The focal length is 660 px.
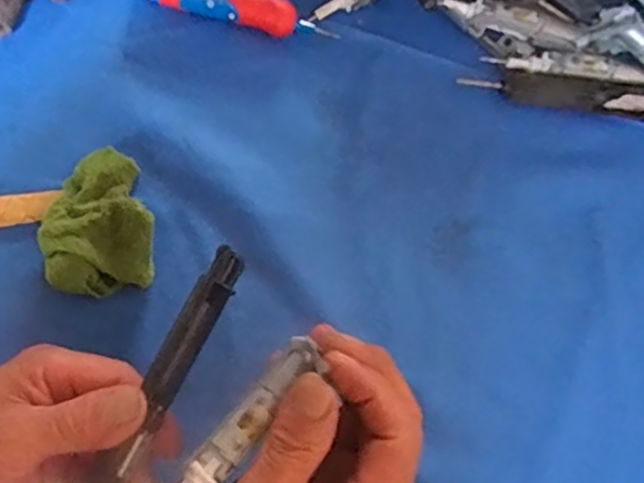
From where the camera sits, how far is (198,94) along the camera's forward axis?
0.495 m

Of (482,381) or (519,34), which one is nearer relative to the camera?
(482,381)

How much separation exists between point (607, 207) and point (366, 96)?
18.4 cm

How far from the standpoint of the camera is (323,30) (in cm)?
52.1

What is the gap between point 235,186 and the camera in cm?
48.0

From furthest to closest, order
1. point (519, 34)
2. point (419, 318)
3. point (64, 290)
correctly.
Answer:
point (519, 34) > point (419, 318) > point (64, 290)

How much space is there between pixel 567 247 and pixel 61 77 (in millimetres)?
387

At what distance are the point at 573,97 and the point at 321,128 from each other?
180 millimetres

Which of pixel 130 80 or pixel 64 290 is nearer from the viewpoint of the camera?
pixel 64 290

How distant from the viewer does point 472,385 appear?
0.454 metres

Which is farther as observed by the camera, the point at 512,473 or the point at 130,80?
the point at 130,80

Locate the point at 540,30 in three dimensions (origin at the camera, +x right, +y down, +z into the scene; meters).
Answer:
(0.151, -0.150, 0.520)

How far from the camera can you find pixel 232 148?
48.8 cm

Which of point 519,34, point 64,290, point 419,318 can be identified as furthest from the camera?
point 519,34

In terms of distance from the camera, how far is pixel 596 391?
0.462 m

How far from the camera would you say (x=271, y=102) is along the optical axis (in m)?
0.499

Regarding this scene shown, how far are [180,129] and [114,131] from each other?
1.92 inches

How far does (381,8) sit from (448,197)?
0.161 m

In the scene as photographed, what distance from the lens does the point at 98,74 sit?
1.598 ft

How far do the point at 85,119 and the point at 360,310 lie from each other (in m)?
0.244

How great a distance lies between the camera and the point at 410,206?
49.1 centimetres

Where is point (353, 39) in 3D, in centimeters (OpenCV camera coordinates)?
(2.0, -15.2, 52.4)

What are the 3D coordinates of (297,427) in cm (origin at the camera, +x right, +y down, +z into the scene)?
(-1.1, 7.9, 27.9)
